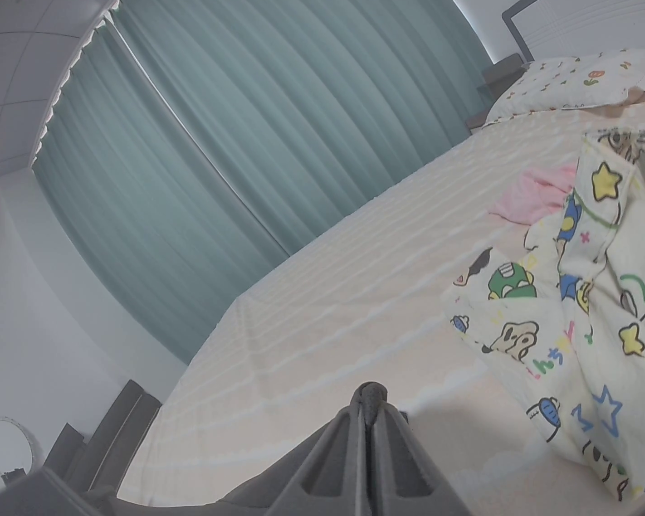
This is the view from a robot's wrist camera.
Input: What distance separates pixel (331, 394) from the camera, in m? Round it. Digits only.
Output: 0.24
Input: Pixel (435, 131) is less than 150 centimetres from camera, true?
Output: yes
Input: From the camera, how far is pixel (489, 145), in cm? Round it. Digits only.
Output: 57
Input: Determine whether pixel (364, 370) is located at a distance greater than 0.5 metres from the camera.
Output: no
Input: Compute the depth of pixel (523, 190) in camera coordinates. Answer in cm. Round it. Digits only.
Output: 24
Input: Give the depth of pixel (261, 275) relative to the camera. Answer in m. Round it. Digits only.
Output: 1.61
